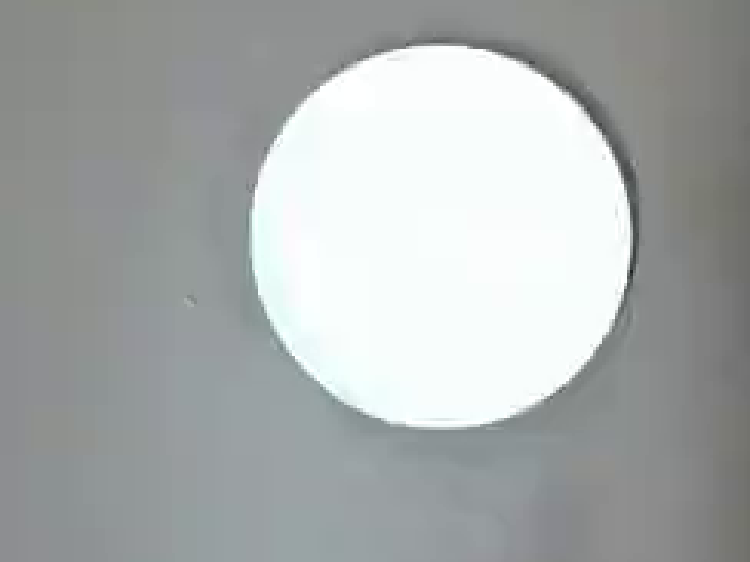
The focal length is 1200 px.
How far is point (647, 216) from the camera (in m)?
0.59
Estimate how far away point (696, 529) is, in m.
0.61
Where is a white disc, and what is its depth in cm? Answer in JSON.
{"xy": [444, 210], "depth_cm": 59.1}
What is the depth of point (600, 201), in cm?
58.5
